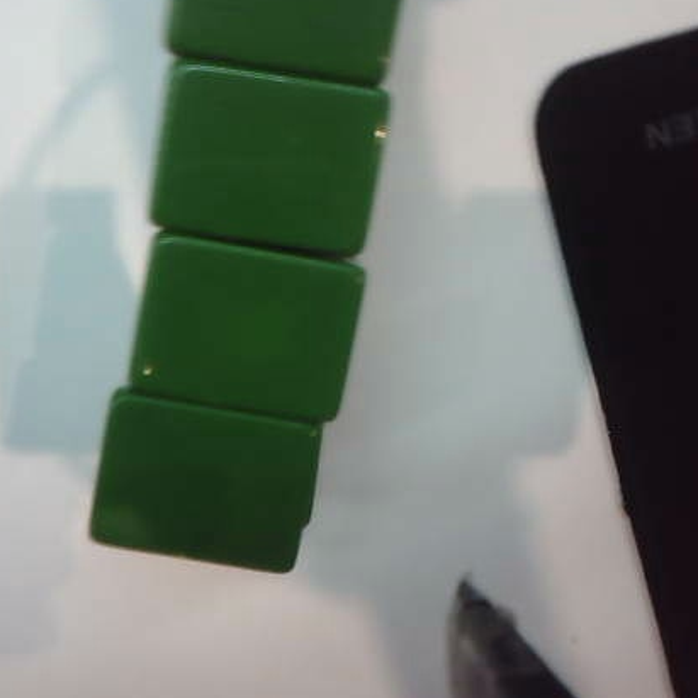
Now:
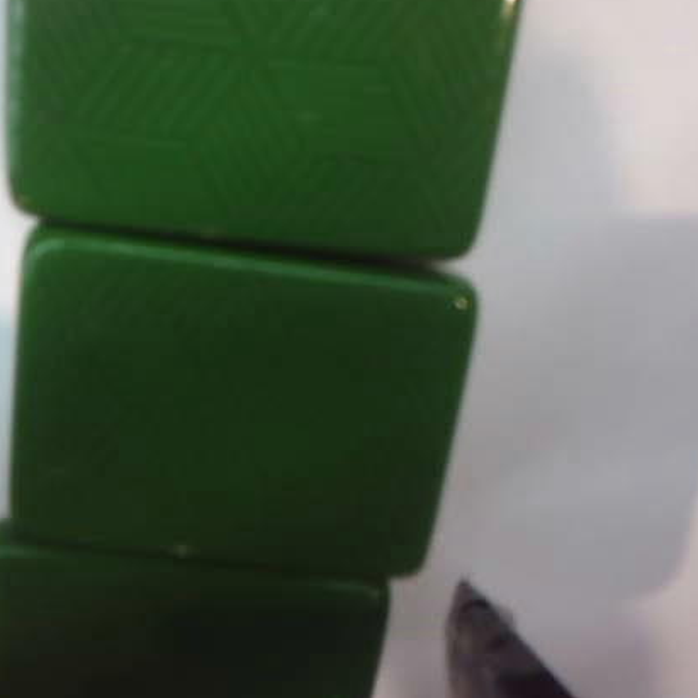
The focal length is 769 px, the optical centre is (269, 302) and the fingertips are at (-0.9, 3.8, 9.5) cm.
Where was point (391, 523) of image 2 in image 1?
[321, 390]
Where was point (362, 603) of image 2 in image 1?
[307, 436]
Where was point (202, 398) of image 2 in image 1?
[231, 319]
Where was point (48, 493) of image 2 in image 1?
[152, 366]
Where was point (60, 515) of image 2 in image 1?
[157, 379]
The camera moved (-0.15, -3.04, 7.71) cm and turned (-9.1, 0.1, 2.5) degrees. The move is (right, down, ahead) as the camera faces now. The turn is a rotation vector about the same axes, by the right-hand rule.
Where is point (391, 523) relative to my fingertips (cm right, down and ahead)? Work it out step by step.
Match in image 1: (321, 390)
Lens distortion: small
Without the rotation = (321, 390) rotated by (9.1, -0.1, -2.5) degrees = (320, 265)
Disparity in y = 265 - 523 = -258 px
Pixels from centre = 265 - 302 = -37 px
Depth = (focal length × move down - pixels from centre × move ahead) / disparity = (769 × (-3.04) - (-37) × 7.71) / (-258) = (-2337.76 - (-285.27)) / (-258) = -2052.49 / (-258) = 8.0 cm
Right of the camera = (x - centre x) × depth / focal length = (391 - 269) × 8.0 / 769 = 1.3 cm
Down from the camera = (y - centre y) × depth / focal length = (523 - 302) × 8.0 / 769 = 2.3 cm
Offset = (right, down, depth) - fingertips = (1.3, 2.3, 8.0) - (-0.9, 3.8, 9.5) = (2.2, -1.5, -1.5) cm
If I closed now, would that point be between the fingertips? no
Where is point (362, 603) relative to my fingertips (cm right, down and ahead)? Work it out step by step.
Match in image 1: (307, 436)
Lens distortion: small
Without the rotation = (307, 436) rotated by (9.1, -0.1, -2.5) degrees = (308, 311)
Disparity in y = 311 - 603 = -292 px
Pixels from centre = 311 - 302 = 9 px
Depth = (focal length × move down - pixels from centre × move ahead) / disparity = (769 × (-3.04) - 9 × 7.71) / (-292) = (-2337.76 - 69.39) / (-292) = -2407.15 / (-292) = 8.2 cm
Right of the camera = (x - centre x) × depth / focal length = (362 - 269) × 8.2 / 769 = 1.0 cm
Down from the camera = (y - centre y) × depth / focal length = (603 - 302) × 8.2 / 769 = 3.2 cm
Offset = (right, down, depth) - fingertips = (1.0, 3.2, 8.2) - (-0.9, 3.8, 9.5) = (1.9, -0.6, -1.3) cm
If I closed now, would that point be between the fingertips? maybe
